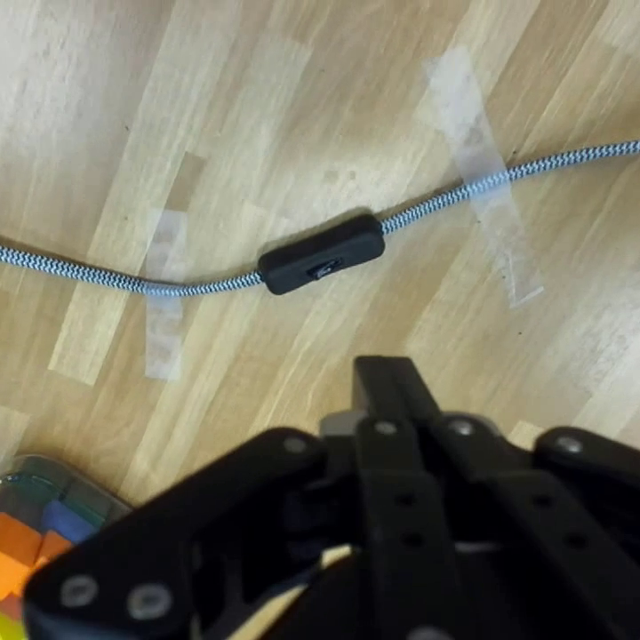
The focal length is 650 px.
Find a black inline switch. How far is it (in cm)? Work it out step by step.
Position in the image: (347, 245)
Opposite edges: (263, 278), (381, 231)
Span in pixels = √((381 − 263)² + (278 − 231)²) = 127 px
Actual span ≈ 5.7 cm
Distance = focal length × actual span ÷ span in pixels = 650 × 5.7 ÷ 127 = 29.2 cm
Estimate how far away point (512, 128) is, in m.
0.287
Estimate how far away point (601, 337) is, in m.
0.330
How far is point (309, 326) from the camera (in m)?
0.328
